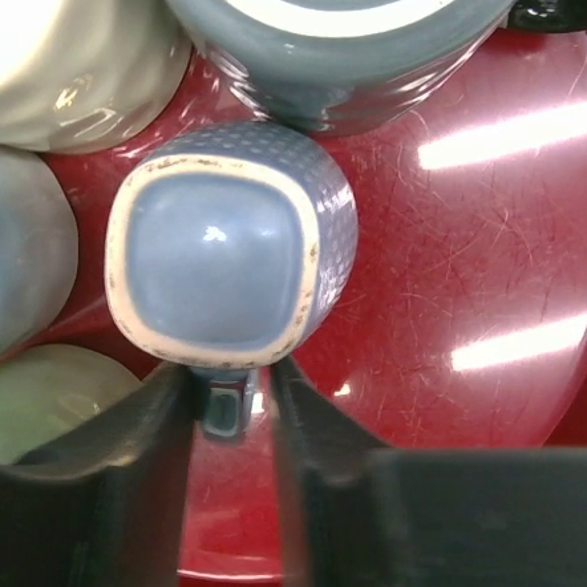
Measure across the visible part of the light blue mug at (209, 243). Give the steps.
True size ~ 4.8 cm
Opposite edges: (126, 178), (315, 327)
Size in pixels = sqrt((315 - 126)**2 + (327 - 178)**2) = 241 px
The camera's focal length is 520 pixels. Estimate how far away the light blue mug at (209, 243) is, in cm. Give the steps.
Depth = focal length * true size / size in pixels = 520 * 4.8 / 241 = 10.4 cm
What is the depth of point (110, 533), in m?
0.063
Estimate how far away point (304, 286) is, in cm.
9.9
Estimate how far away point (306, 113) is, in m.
0.132
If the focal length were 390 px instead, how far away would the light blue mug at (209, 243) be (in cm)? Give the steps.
Depth = focal length * true size / size in pixels = 390 * 4.8 / 241 = 7.8 cm
